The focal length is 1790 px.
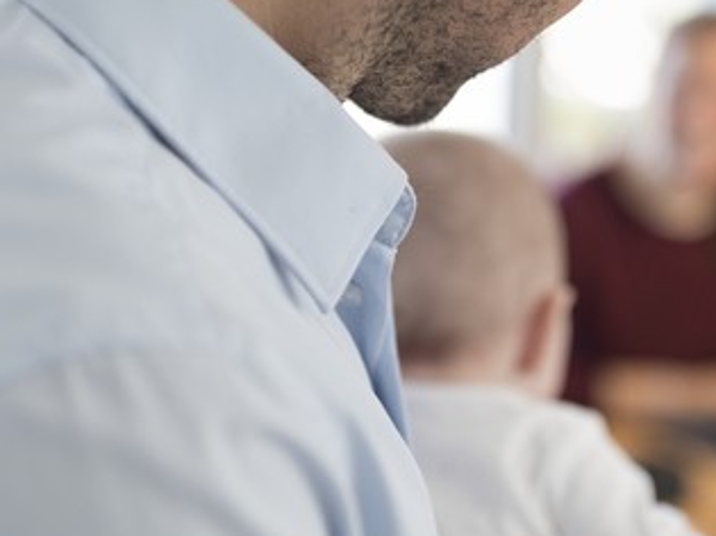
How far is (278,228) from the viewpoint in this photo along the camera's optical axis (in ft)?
2.25

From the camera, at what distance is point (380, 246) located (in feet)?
2.59

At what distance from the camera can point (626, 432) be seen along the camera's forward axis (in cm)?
252

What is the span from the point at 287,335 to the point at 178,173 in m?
0.07

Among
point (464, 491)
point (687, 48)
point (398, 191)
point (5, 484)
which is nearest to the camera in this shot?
point (5, 484)

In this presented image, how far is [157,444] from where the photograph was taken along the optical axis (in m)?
0.57

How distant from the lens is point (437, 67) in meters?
0.77

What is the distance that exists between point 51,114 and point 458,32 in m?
0.20

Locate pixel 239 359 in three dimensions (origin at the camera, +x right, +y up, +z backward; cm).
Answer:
(-4, -3, -59)

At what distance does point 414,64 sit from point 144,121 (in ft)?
0.48

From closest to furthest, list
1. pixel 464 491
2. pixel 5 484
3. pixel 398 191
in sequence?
pixel 5 484
pixel 398 191
pixel 464 491

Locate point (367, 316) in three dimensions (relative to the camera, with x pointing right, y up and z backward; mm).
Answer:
(4, -22, -811)

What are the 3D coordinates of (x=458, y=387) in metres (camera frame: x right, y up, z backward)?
(0.07, -0.09, -1.30)

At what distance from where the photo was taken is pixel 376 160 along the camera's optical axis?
2.41 ft

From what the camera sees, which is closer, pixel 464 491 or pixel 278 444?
pixel 278 444

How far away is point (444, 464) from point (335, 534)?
615 mm

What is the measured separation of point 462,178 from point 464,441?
0.20 metres

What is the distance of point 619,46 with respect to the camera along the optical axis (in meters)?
3.69

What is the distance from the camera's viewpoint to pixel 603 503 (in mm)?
1219

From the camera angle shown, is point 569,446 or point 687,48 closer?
point 569,446

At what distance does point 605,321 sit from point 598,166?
11.1 inches

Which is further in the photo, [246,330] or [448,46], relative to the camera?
[448,46]

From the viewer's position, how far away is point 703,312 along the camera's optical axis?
2964 mm
